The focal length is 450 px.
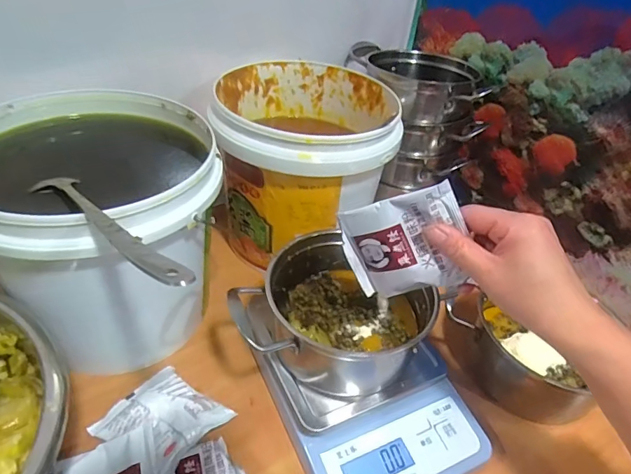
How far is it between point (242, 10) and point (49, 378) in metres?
0.541

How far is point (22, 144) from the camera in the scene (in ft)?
1.390

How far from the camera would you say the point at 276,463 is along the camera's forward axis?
38.6cm

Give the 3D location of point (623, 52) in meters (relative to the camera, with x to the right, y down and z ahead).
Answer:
(0.314, -0.187, 0.458)

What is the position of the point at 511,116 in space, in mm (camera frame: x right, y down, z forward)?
(254, -156, 582)

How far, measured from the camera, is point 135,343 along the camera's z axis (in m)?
0.411

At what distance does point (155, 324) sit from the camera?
1.334 feet

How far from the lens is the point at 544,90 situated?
1.768ft

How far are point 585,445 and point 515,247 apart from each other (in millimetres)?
249

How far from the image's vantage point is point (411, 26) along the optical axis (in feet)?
2.167

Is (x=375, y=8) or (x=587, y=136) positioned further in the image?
(x=375, y=8)

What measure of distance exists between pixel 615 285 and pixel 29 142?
2.135 feet

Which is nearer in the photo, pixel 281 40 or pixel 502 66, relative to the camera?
pixel 502 66

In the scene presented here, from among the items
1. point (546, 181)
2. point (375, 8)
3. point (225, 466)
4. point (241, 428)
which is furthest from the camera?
point (375, 8)

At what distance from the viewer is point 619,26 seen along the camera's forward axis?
45.4 centimetres

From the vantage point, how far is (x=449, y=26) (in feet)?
2.045

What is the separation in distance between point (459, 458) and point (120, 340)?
0.312 meters

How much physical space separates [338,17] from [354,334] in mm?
471

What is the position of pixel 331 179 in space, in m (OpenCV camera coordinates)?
(0.016, -0.058, 0.457)

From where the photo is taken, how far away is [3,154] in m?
0.409

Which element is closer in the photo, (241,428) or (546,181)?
(241,428)

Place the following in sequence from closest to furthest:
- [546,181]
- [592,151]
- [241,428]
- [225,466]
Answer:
[225,466] < [241,428] < [592,151] < [546,181]
